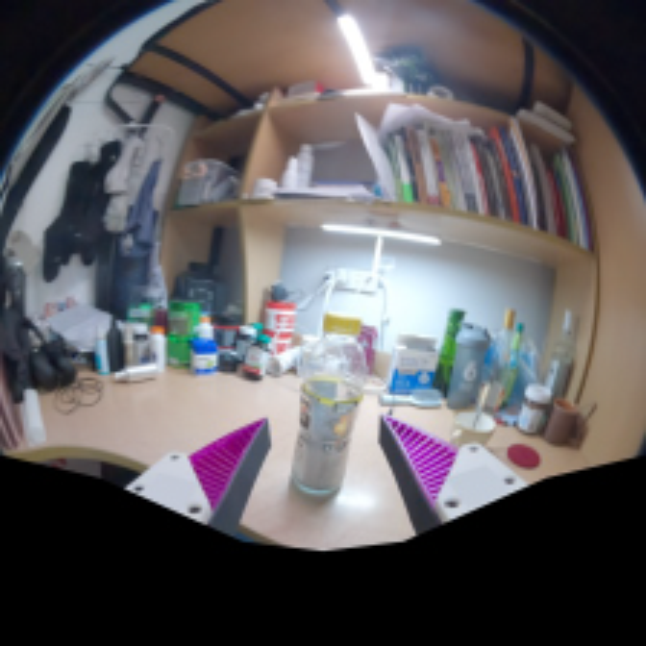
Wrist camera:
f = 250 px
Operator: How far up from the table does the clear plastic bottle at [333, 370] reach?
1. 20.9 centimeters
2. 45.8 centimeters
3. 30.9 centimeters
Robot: 1
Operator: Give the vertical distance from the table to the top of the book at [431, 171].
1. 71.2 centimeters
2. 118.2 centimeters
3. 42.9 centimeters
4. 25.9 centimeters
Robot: 1
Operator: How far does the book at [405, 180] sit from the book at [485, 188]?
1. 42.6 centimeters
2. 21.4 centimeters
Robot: 2
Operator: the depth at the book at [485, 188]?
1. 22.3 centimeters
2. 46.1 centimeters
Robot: 2
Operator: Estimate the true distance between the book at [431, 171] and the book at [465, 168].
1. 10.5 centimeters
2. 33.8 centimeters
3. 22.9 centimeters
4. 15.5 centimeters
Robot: 1
